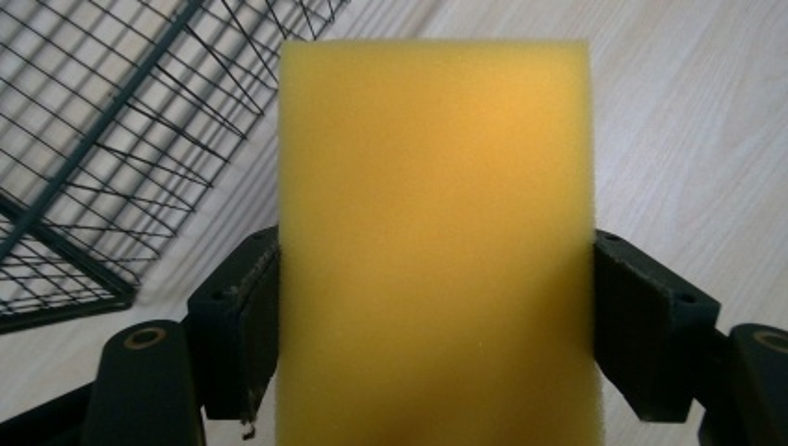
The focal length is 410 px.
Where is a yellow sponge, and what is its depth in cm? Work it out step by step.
Pixel: (435, 233)
Edges: (281, 243), (591, 243)
Span in the image = 591 − 281 = 310 px
Actual span ≈ 6.5 cm
Depth = focal length × actual span ÷ span in the image = 410 × 6.5 ÷ 310 = 8.6 cm
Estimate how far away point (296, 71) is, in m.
0.082
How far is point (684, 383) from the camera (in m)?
0.067
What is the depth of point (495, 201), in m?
0.082
